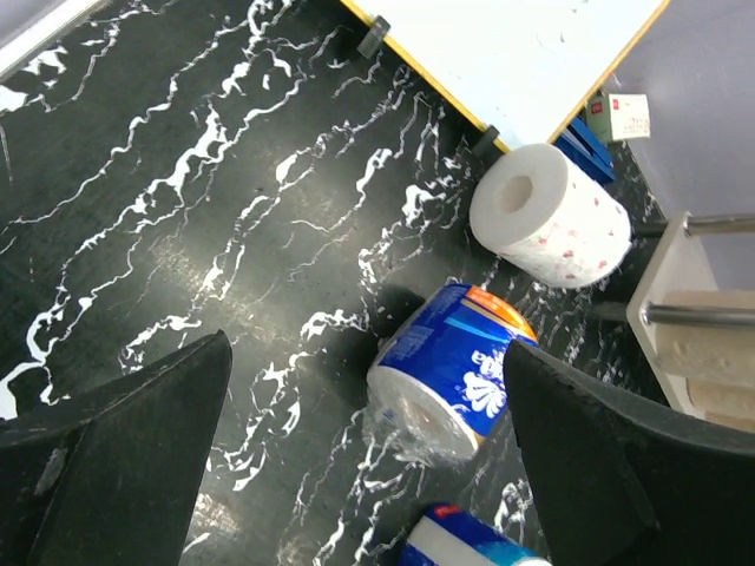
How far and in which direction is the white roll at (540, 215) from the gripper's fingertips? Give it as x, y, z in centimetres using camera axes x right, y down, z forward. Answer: [15.0, -8.0, 24.8]
